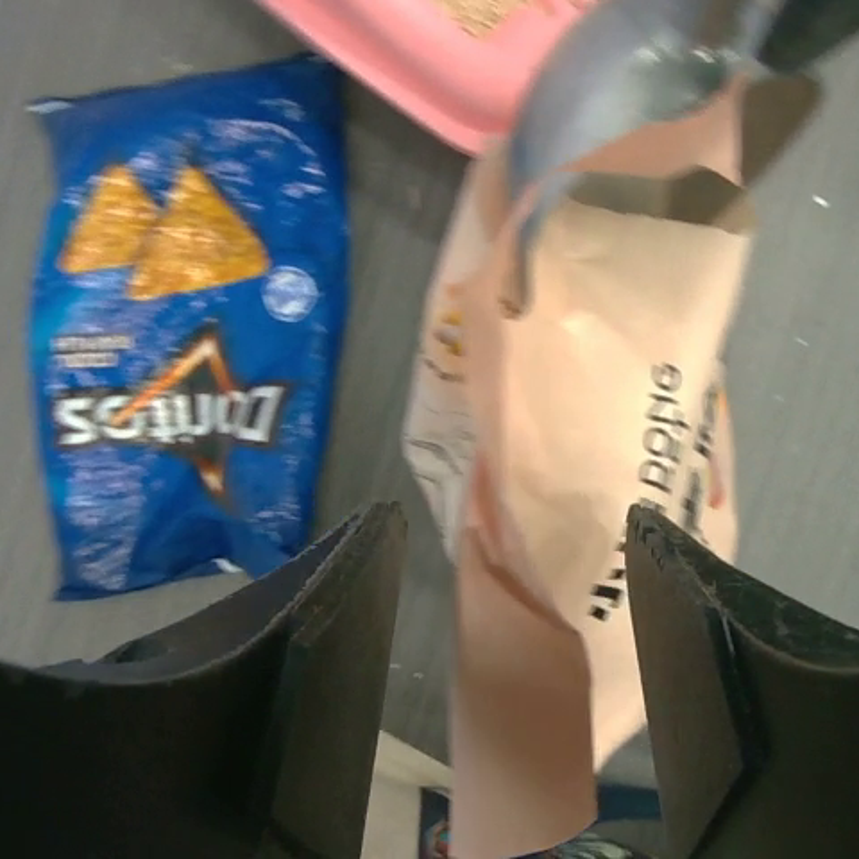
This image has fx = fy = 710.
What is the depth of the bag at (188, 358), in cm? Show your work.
Actual span: about 27.4 cm
Edge pixels: (188, 77), (188, 575)
Apparent span = 575 - 77 = 498 px
Distance from the camera = focal length * actual span / apparent span = 710 * 27.4 / 498 = 39.1 cm
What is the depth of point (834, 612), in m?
0.405
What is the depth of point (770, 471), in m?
0.404
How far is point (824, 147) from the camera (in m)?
0.398
